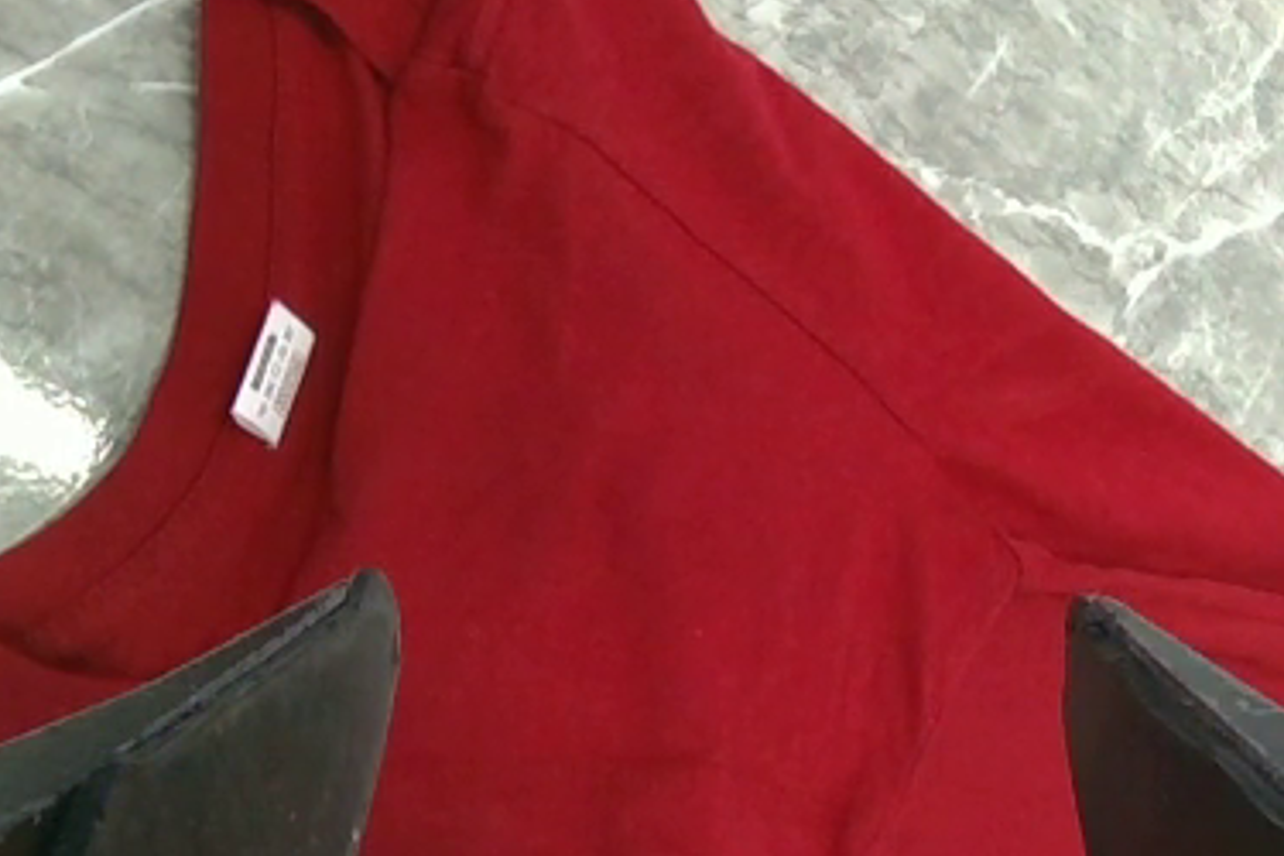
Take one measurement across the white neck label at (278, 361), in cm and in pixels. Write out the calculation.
Physical size: about 2.6 cm
Edge pixels: (252, 432), (296, 316)
Size in the image = sqrt((296 - 252)^2 + (432 - 316)^2) = 124 px
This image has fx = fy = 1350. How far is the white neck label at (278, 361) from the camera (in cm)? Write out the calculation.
Depth = focal length * physical size / size in the image = 1350 * 2.6 / 124 = 28.3 cm
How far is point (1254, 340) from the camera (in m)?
0.501
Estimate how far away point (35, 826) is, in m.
0.080
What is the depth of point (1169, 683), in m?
0.113
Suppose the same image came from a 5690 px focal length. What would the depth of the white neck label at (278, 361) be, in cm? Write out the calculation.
Depth = focal length * physical size / size in the image = 5690 * 2.6 / 124 = 119.3 cm
